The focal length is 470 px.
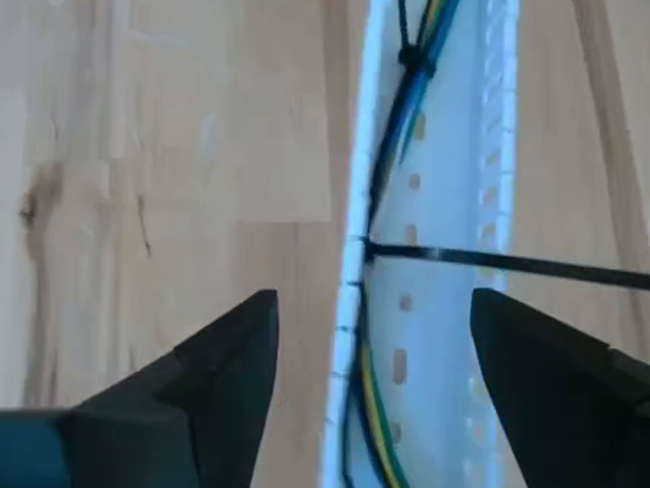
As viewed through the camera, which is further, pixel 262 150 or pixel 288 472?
pixel 262 150

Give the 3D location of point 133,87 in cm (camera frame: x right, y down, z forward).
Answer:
(-8.5, -7.0, 20.9)

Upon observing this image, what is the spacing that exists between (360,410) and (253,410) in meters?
0.105

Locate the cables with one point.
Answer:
(414,79)

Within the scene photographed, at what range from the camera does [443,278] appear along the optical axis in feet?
0.627

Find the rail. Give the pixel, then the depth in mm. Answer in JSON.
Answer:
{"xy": [452, 274], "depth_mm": 191}

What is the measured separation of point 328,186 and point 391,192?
27mm

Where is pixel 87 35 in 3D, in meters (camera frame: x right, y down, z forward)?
(-0.109, -0.095, 0.214)

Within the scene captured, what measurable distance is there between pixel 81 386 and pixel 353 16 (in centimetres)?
19.6

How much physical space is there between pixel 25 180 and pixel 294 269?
4.81 inches

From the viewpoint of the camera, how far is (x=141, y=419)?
4.7cm

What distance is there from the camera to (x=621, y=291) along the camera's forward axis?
19.0 cm

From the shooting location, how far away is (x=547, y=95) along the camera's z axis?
0.206 metres

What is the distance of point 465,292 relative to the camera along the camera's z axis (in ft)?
0.623

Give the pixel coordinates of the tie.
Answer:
(565, 272)

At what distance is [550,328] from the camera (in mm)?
83

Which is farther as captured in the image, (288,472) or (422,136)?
(422,136)

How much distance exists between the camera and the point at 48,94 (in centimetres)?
20.9

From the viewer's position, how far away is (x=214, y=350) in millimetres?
74

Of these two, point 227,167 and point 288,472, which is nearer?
point 288,472
